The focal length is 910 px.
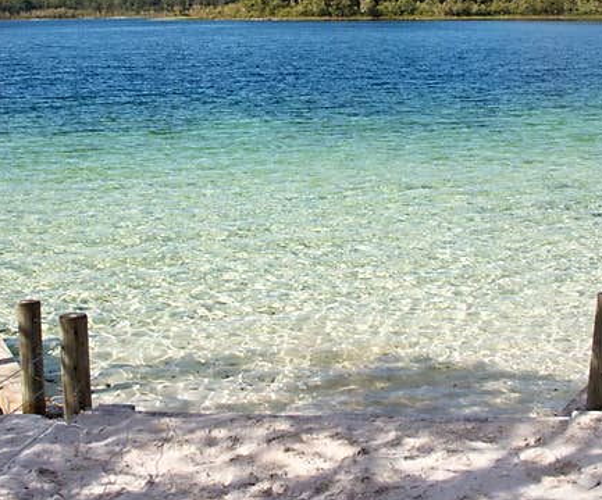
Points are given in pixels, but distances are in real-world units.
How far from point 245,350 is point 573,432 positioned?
4707 millimetres

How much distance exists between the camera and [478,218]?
17.6 m

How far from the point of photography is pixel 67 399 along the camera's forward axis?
7.88 metres

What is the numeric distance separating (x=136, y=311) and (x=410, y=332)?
373 cm

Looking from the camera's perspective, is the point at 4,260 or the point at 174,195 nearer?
the point at 4,260

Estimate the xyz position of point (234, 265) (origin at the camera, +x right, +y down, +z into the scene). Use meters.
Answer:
(-1.05, 0.25, 14.57)

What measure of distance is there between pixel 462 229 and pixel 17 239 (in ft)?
26.5

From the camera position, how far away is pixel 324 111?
3833cm

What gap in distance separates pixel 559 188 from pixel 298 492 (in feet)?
50.7

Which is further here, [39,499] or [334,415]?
[334,415]

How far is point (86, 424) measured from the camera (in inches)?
305

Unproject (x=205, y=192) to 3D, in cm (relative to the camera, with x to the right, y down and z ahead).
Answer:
(-217, -132, 2081)

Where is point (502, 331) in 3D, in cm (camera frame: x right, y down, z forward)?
(252, 101, 1141)

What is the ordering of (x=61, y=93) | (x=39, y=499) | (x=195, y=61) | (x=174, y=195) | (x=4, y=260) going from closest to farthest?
(x=39, y=499)
(x=4, y=260)
(x=174, y=195)
(x=61, y=93)
(x=195, y=61)

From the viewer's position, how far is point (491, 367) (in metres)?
10.4

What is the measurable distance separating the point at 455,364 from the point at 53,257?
7.62 metres

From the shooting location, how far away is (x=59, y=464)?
708 cm

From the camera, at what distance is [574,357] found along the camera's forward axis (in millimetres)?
10650

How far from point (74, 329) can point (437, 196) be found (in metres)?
13.2

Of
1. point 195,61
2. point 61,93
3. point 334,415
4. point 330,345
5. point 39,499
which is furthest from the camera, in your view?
point 195,61

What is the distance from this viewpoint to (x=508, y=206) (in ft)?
61.2

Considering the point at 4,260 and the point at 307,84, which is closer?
the point at 4,260

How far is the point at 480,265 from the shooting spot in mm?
14210
